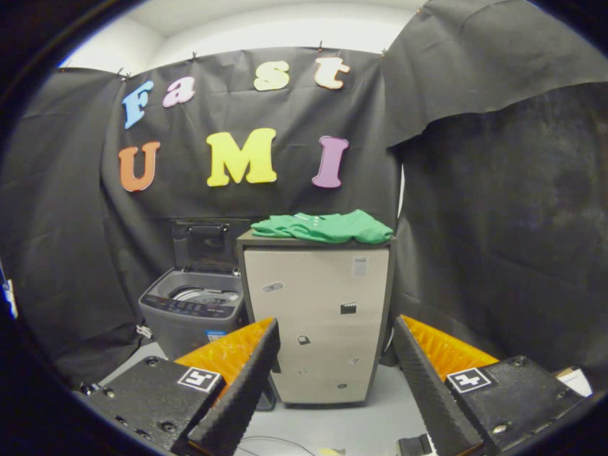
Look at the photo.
Q1. What's the depth to the point at x=195, y=355?
A1. 0.097 metres.

Q2. Please identify which of the point at x=531, y=329 and the point at x=283, y=157 is nearest the camera.
A2. The point at x=531, y=329.

Q3. The point at x=283, y=157 from the point at x=531, y=164, distance?
A3. 1.037 metres.

Q4. what is distance between the point at x=500, y=215 and the point at x=454, y=145
A4. 0.335 metres.

Q5. Quick one: depth of the point at x=500, y=215?
A5. 0.462 metres.

Q6. Find the depth of the point at x=531, y=164.
A6. 0.335 metres.

